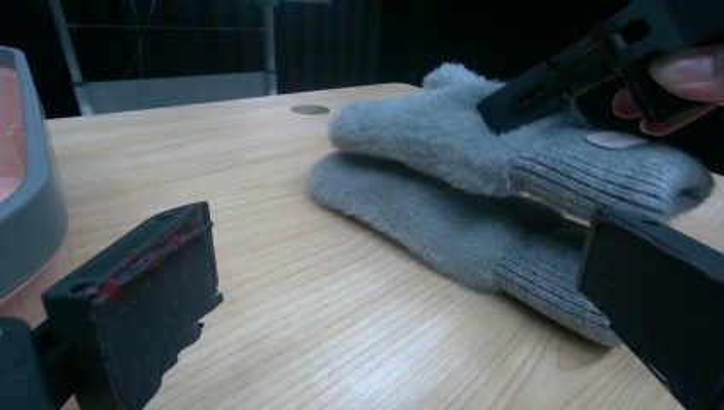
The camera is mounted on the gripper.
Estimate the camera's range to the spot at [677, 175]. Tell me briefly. 14.5 cm, roughly.
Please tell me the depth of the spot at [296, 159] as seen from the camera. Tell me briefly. I'd estimate 33.9 cm.
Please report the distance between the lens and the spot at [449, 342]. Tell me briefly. Somewhere near 16.8 cm.
